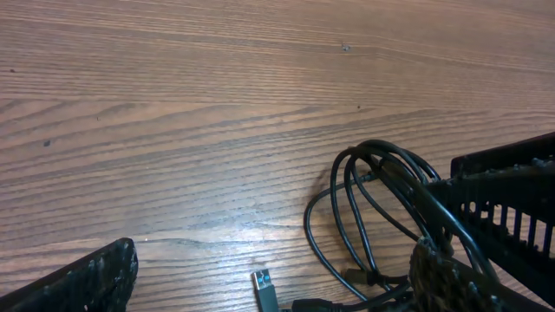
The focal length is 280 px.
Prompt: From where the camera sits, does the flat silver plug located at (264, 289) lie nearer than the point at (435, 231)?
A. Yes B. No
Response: B. No

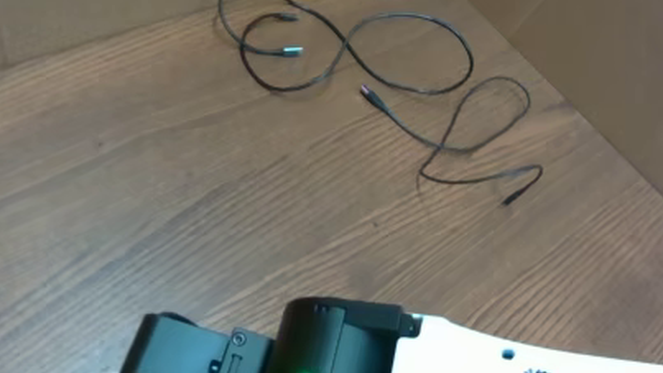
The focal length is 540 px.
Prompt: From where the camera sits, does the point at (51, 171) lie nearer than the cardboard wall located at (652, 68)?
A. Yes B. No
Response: A. Yes

